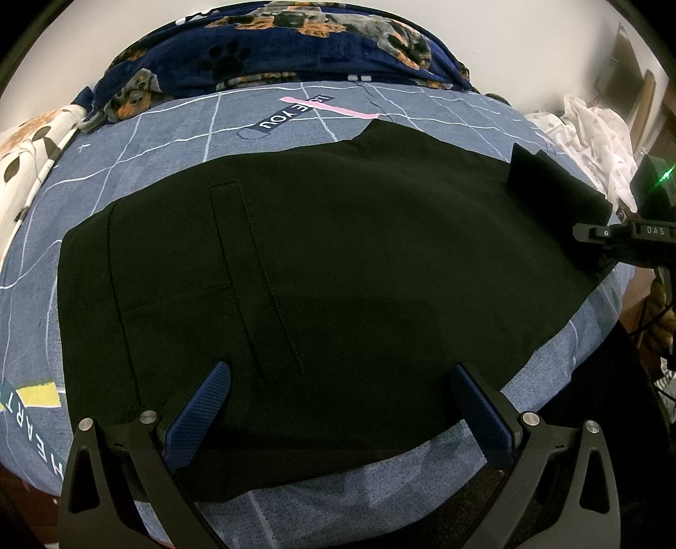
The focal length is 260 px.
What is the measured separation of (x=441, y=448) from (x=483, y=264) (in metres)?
0.11

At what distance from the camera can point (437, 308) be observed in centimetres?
12.7

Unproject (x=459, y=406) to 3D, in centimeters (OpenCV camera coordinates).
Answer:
(5.2, 5.2, 9.5)

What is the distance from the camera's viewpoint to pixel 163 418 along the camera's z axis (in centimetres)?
6.1

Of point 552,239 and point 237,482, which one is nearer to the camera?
point 237,482

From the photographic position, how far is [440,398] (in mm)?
107

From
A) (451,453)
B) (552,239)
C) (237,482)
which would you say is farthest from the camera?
(552,239)

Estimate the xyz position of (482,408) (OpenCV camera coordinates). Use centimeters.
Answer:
(5.2, 4.4, 7.6)

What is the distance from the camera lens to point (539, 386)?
12.5 cm

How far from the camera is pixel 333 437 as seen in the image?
0.308ft

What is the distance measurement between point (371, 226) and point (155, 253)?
118mm

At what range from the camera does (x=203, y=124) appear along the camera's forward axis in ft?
0.75

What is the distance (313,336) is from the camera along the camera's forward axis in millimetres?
111

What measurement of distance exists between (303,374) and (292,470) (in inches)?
1.69

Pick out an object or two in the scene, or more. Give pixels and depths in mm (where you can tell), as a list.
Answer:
- blue grid sheet [169, 139]: 209 mm
- black pants [321, 261]: 127 mm
- navy dog-print blanket [269, 43]

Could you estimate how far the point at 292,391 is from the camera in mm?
100

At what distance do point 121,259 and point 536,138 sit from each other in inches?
29.19

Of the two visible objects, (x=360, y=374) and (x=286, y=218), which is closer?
(x=360, y=374)
